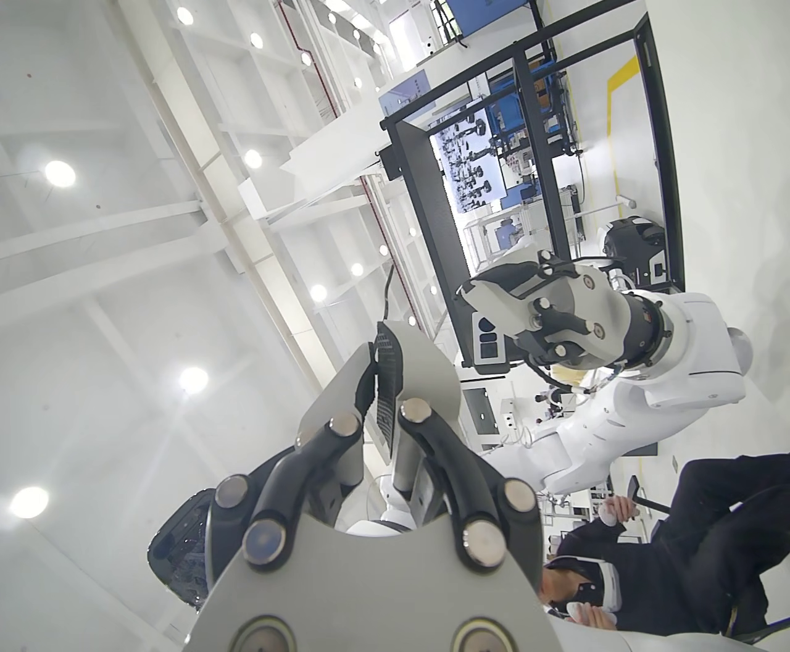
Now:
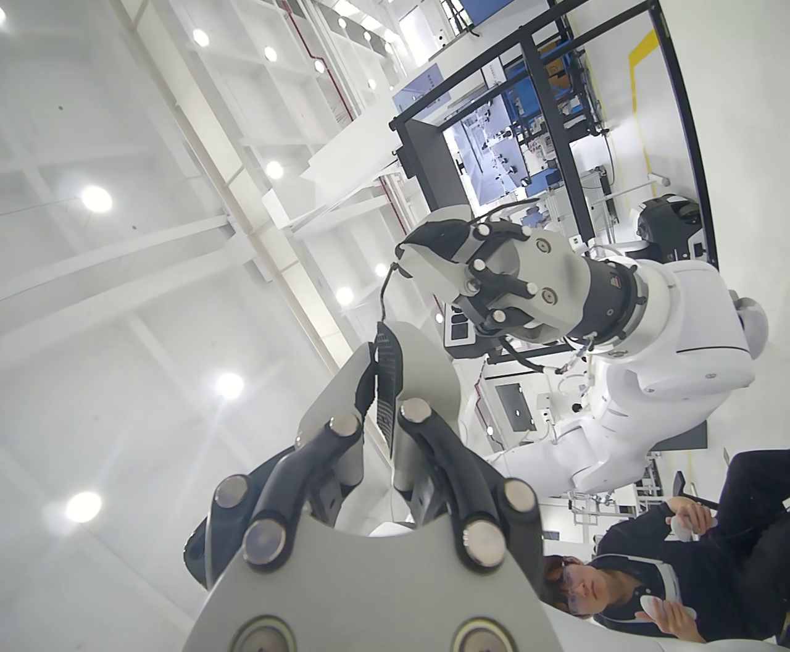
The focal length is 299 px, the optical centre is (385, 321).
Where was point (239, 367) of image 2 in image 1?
[204, 361]
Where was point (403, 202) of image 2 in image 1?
[382, 203]
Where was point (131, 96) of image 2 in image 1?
[106, 70]
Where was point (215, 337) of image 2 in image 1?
[180, 328]
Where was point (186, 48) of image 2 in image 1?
[168, 25]
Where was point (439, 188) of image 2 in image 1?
[425, 193]
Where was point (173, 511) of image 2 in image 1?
[126, 510]
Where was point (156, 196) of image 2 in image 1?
[124, 175]
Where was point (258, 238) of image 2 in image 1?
[232, 227]
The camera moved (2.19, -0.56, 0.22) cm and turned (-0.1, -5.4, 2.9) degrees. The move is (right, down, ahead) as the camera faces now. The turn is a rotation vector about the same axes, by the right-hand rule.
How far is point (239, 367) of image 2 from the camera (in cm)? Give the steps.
Match in image 1: (204, 361)
Lens distortion: small
Corrected for the turn = (204, 361) rotated by (0.1, 5.4, -2.9) degrees = (243, 366)
Disparity in x = 243 − 239 = 4 px, too small to triangulate
Depth ≈ 287.2 cm
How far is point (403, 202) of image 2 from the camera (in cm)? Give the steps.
Match in image 1: (382, 203)
Lens distortion: small
Corrected for the turn = (382, 203) rotated by (0.1, 5.4, -2.9) degrees = (404, 202)
Disparity in x = 404 − 403 = 1 px, too small to triangulate
Depth ≈ 429.7 cm
